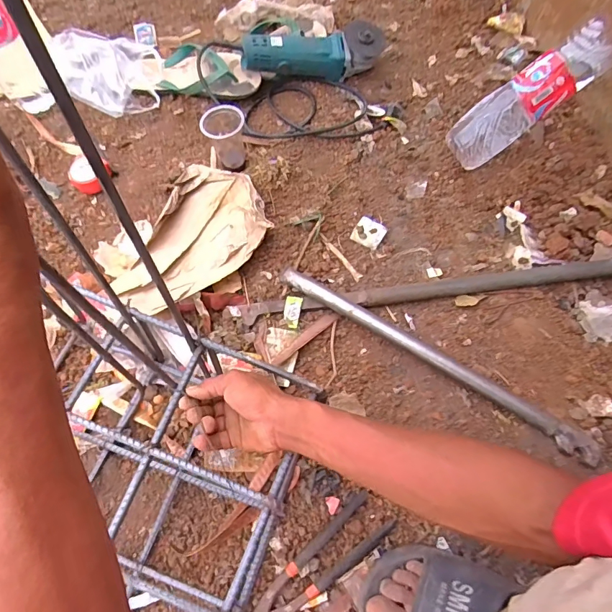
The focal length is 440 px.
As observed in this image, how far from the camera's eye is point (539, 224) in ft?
2.495

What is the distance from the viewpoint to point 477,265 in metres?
0.716

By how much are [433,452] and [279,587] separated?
30.2 centimetres

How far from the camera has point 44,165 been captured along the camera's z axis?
803mm

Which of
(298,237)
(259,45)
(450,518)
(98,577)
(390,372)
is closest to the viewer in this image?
(98,577)

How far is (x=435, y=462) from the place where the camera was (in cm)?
35.1

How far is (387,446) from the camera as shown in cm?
37.2

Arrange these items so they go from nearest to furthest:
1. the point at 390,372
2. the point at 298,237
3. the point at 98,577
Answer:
1. the point at 98,577
2. the point at 390,372
3. the point at 298,237

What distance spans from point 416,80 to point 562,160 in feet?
1.042

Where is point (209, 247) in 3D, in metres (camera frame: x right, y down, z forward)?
(-0.153, -0.091, 0.701)

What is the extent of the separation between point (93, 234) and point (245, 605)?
1.999 ft

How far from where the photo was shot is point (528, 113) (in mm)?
741

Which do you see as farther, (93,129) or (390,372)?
(93,129)

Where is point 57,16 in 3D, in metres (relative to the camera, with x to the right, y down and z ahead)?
(-0.538, -0.622, 0.994)

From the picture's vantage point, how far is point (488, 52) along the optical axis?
92.8 centimetres

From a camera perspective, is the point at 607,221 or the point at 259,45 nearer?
the point at 607,221

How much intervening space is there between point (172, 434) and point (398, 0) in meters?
1.006

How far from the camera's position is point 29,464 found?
0.553 ft

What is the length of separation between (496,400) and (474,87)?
2.044 feet

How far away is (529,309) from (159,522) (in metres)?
0.610

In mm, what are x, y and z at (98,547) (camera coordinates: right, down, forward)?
(-92, 107, 184)

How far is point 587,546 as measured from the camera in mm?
253

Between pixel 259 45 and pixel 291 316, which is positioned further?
pixel 259 45
